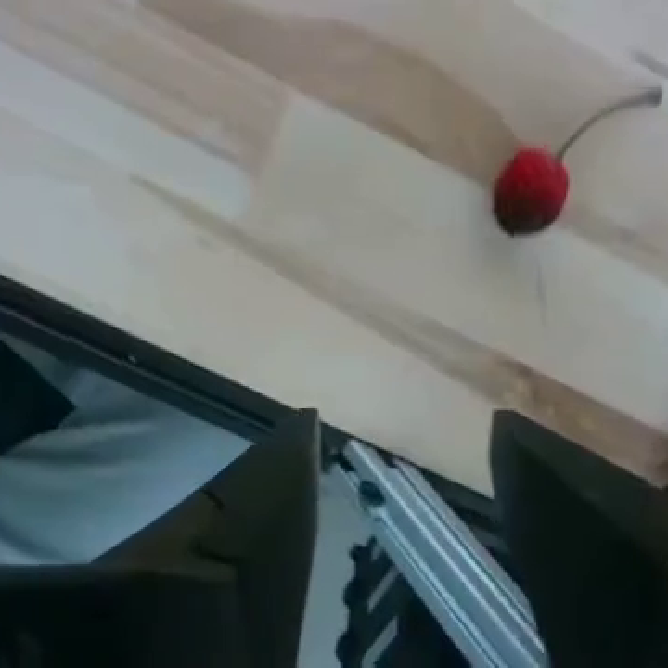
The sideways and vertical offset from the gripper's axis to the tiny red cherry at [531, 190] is 1.5 in right and 1.3 in up.
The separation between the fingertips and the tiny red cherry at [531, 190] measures 3.7 in.
